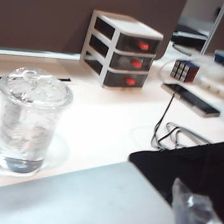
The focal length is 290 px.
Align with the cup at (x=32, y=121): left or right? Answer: Left
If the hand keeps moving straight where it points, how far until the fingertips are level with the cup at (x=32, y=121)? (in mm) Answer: 211 mm
